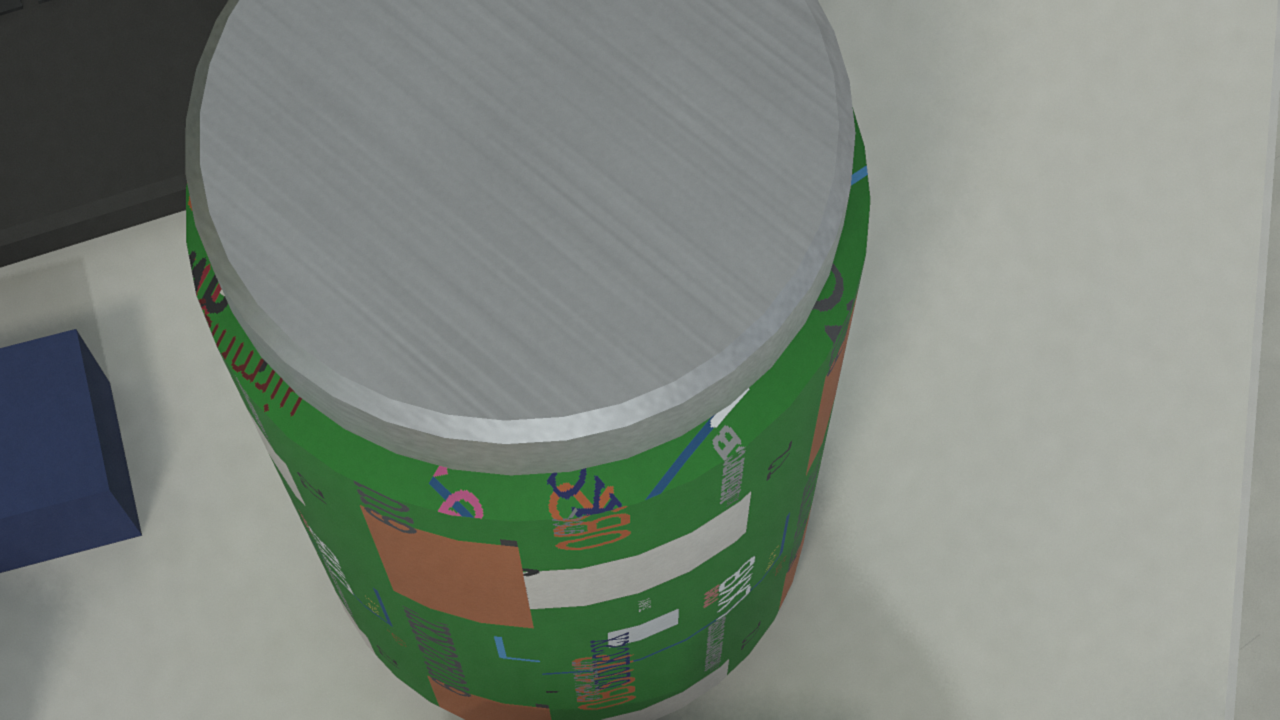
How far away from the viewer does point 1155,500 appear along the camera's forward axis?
403 millimetres

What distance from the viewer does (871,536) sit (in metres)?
0.401

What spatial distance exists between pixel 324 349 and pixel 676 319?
0.127 feet

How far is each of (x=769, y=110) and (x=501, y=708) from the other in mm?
136

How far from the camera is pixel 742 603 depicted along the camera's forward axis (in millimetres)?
346

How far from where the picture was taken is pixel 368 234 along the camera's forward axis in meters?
0.258

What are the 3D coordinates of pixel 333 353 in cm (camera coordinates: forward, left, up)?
(25.3, 3.4, 0.1)

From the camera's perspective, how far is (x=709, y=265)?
0.843 ft

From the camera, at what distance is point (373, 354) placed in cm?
25.3

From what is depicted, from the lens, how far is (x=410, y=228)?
0.849ft

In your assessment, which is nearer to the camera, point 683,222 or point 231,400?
point 683,222

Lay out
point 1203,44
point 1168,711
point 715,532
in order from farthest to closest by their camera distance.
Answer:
point 1203,44, point 1168,711, point 715,532

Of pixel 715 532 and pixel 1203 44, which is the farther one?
pixel 1203 44

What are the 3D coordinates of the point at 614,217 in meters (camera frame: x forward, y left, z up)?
(0.259, 0.003, 0.016)

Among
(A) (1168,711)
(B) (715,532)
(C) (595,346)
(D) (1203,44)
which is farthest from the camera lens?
(D) (1203,44)

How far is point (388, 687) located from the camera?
1.285 ft

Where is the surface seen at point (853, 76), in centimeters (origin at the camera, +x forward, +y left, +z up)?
(43.3, -4.0, 5.3)

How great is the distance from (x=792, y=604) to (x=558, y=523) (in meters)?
0.134

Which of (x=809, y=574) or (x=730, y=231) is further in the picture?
(x=809, y=574)

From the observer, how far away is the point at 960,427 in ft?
1.338

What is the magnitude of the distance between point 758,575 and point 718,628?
0.014 m

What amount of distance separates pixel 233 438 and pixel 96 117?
0.064m

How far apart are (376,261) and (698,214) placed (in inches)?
1.43
